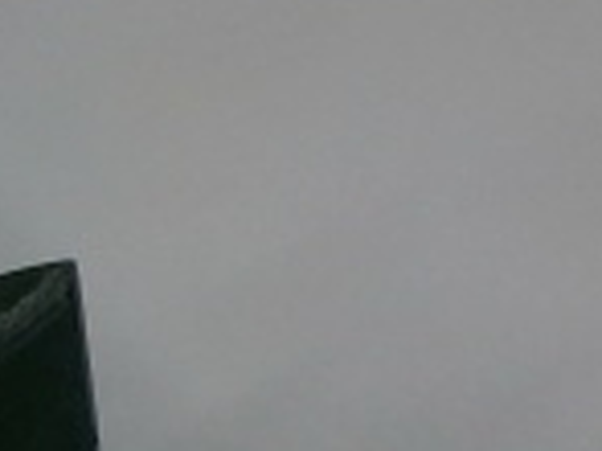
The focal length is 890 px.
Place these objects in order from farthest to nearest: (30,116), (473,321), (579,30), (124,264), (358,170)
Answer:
(579,30) > (30,116) > (358,170) > (124,264) > (473,321)

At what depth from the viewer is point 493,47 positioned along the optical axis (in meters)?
0.324

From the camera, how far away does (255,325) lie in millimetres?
234

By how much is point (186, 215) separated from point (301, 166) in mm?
39

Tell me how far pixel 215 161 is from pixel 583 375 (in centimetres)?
13.1

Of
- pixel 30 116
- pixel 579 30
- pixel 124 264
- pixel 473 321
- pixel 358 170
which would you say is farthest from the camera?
pixel 579 30

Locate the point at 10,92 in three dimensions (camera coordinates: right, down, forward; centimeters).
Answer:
(-9.4, -4.4, 31.3)

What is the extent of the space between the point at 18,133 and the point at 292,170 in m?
0.088

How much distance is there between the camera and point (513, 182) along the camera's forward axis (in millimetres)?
270

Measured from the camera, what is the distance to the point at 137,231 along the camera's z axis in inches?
10.29

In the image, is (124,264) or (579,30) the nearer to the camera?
(124,264)

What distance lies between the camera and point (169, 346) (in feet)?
0.758

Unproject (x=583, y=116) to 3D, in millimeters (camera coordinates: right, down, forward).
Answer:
(96, -37, 292)

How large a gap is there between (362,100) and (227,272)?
0.087 meters

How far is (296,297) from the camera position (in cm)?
24.0

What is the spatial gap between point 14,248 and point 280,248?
7.2cm

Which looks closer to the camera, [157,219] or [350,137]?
[157,219]

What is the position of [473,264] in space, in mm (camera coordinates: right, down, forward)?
(49, 11, 246)

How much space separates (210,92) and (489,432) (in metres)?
0.158

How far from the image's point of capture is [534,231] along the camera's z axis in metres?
0.253

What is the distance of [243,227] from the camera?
0.857ft

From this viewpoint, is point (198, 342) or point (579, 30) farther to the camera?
point (579, 30)

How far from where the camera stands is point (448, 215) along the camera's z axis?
261mm
